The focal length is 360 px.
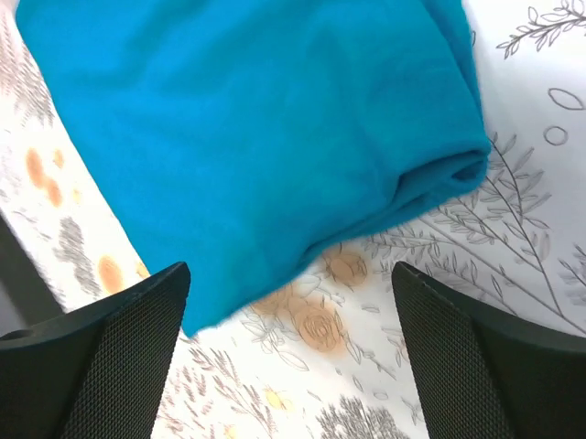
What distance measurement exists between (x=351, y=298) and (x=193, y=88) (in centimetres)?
12.8

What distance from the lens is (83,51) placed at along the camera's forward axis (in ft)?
0.696

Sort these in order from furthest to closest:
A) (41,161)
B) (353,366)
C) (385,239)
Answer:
(41,161) → (353,366) → (385,239)

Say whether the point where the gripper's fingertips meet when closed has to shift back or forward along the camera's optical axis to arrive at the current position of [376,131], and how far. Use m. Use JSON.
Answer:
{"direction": "back", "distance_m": 0.027}

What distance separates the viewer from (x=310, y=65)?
138mm

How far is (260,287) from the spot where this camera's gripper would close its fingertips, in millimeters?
31

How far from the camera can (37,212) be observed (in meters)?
0.366

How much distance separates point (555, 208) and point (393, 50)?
0.076 metres

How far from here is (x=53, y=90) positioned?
23.1 cm

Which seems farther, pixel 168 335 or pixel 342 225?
pixel 342 225

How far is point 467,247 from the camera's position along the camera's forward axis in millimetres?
139

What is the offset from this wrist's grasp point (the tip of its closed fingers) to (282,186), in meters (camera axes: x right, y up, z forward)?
(-0.003, 0.035, 0.006)

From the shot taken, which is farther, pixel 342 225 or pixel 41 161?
pixel 41 161

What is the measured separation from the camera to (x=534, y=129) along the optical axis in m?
0.119

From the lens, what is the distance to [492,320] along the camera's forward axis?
0.085m

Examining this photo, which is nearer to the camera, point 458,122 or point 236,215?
point 458,122

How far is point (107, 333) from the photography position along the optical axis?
8.4 centimetres

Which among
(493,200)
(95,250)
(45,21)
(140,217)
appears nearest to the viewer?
(493,200)

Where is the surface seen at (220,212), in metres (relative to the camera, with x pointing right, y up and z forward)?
(-0.036, 0.005, 0.175)

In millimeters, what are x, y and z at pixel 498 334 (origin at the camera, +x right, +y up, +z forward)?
(44, -24, 76)

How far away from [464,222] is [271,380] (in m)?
0.147

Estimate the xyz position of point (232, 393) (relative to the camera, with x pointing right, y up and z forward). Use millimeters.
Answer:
(-42, -116, 243)

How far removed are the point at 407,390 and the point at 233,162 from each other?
13.4 cm

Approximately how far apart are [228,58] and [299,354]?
0.156 meters

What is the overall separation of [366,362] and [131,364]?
0.384 feet

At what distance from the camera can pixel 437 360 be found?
0.339ft

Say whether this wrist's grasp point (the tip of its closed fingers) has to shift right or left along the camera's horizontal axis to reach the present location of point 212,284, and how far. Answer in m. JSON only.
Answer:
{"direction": "left", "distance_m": 0.040}
